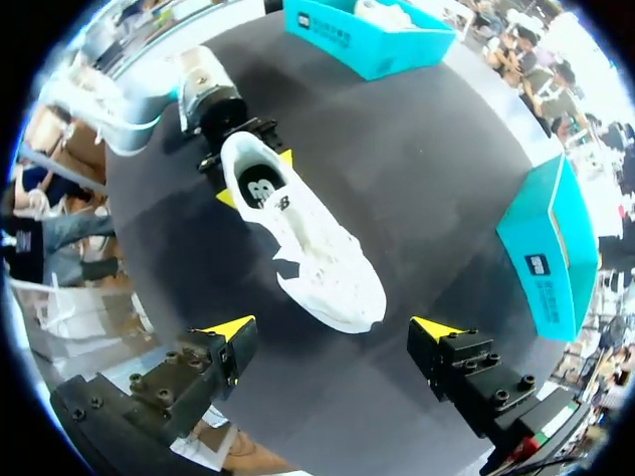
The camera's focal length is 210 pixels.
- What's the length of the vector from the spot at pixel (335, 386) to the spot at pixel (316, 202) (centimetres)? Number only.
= 28.3
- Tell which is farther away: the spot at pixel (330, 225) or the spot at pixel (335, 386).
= spot at pixel (335, 386)
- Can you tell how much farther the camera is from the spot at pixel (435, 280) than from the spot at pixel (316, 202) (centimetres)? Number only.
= 6.5
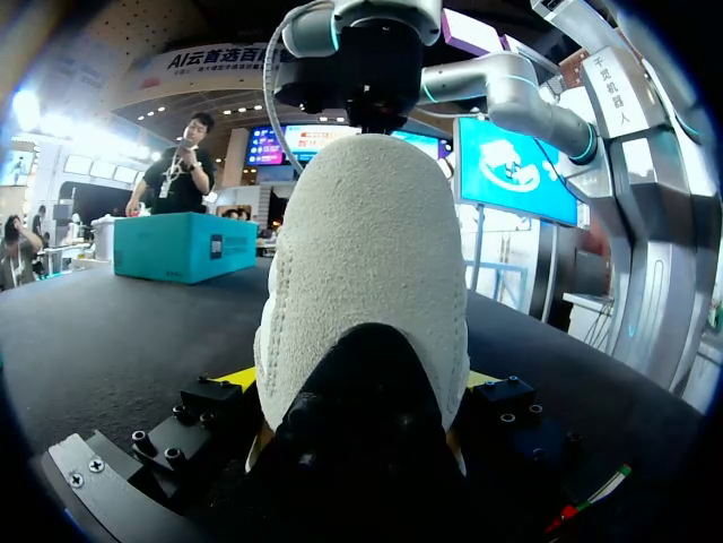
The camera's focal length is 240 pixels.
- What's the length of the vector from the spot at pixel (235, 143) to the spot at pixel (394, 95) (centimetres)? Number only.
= 783.5
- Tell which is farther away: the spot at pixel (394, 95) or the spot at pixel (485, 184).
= spot at pixel (485, 184)
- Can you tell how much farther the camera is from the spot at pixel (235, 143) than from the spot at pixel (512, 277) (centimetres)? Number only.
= 324.1
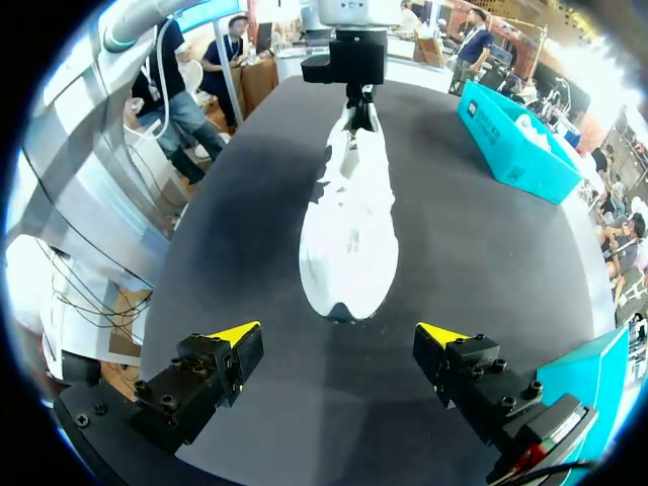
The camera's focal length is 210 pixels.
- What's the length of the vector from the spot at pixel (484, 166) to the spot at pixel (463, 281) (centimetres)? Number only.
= 33.3
